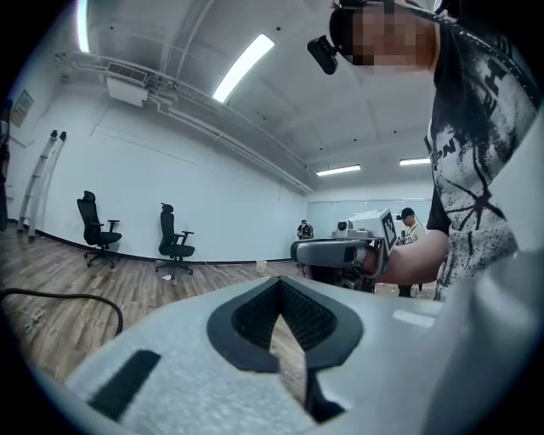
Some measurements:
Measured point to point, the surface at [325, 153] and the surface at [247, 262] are 13 ft apart.
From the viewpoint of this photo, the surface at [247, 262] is 11 ft away.
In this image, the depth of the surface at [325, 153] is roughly 12 ft.
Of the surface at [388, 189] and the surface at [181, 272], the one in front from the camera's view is the surface at [181, 272].
